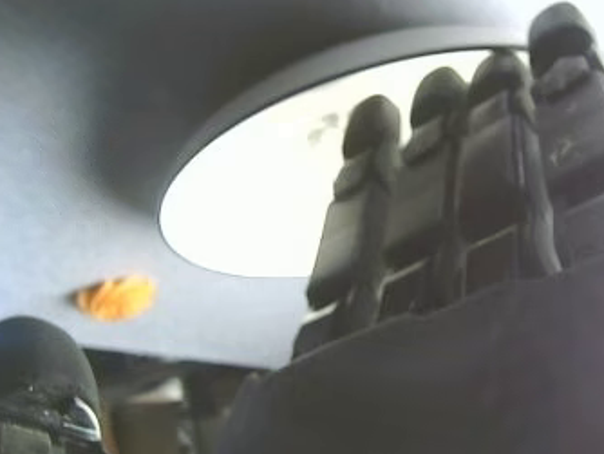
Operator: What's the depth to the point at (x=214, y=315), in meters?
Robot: 0.468 m
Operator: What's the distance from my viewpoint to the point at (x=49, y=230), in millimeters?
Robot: 284 mm
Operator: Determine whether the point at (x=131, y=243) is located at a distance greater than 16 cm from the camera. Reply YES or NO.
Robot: YES
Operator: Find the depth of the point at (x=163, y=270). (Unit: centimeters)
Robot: 36.0 cm
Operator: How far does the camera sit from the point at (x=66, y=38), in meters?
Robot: 0.180 m
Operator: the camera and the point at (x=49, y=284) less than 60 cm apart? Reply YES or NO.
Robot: YES
